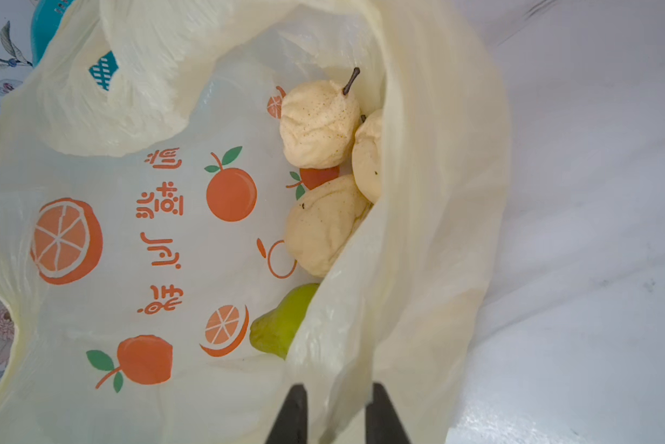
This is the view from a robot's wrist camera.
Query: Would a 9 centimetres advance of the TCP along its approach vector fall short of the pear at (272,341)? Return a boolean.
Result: true
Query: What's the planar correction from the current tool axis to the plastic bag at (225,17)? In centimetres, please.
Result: 4.5 centimetres to the left / 8.4 centimetres up
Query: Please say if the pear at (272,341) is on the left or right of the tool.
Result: left
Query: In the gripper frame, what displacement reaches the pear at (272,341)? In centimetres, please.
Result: 5.1 centimetres to the left / 13.3 centimetres down / 14.8 centimetres forward
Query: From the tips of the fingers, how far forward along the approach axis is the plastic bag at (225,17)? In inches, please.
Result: 3.8 inches
